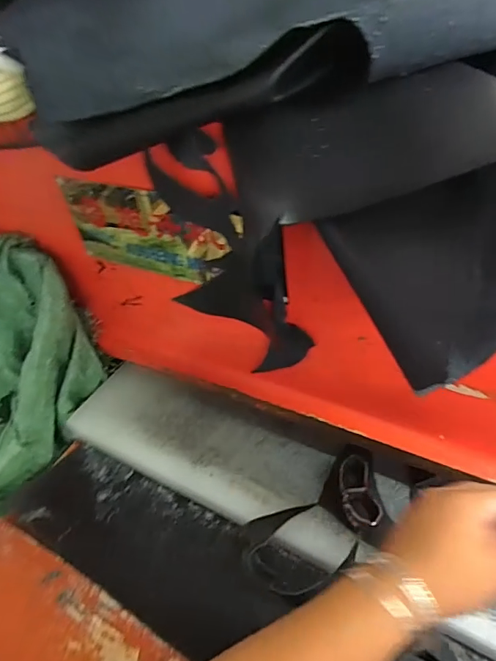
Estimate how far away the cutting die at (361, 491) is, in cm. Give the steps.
Edge pixels: (347, 455), (370, 528)
Real size: about 8.5 cm
Size in the image = sqrt((370 - 347)^2 + (528 - 455)^2) = 77 px
Focal length: about 450 px
Distance = focal length * real size / size in the image = 450 * 8.5 / 77 = 49.7 cm
